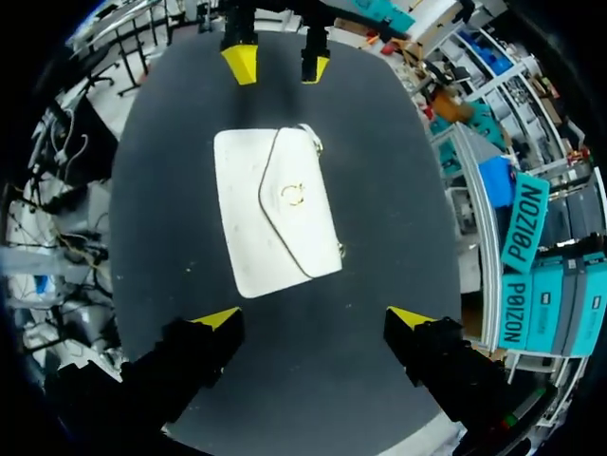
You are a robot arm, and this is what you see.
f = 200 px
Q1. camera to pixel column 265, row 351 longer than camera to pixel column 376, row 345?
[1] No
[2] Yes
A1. 1

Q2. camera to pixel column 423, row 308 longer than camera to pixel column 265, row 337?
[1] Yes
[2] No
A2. 1

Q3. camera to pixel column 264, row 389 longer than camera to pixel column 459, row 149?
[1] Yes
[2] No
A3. 2

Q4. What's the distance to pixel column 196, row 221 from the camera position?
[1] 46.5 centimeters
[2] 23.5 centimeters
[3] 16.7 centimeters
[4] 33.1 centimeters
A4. 2

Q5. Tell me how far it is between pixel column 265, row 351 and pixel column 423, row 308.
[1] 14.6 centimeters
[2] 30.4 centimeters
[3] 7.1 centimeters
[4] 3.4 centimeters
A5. 2

